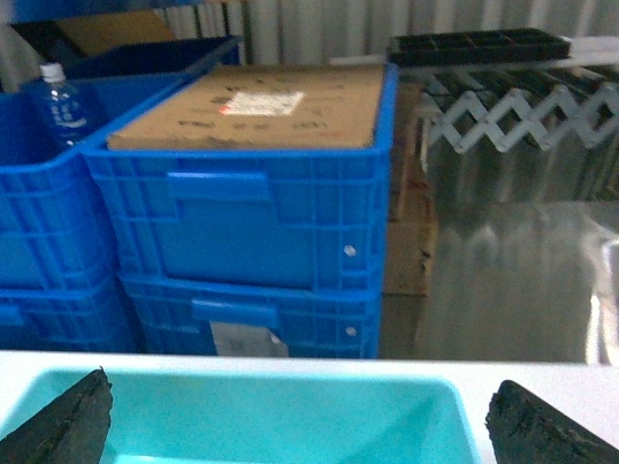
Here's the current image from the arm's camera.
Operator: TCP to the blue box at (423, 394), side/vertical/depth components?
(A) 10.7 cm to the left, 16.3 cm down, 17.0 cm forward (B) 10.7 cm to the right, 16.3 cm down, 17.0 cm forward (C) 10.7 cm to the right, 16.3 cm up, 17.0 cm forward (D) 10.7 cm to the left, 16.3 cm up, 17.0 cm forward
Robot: B
